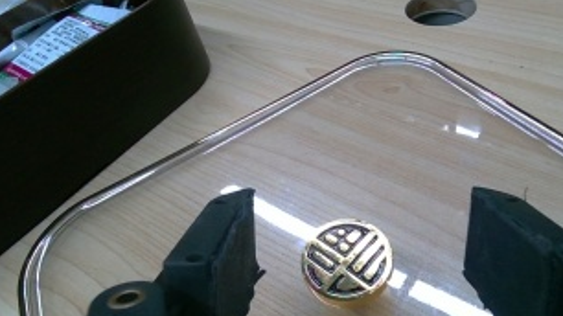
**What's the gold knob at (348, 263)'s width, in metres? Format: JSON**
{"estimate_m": 0.032}

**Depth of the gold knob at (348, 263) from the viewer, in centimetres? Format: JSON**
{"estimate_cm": 14.0}

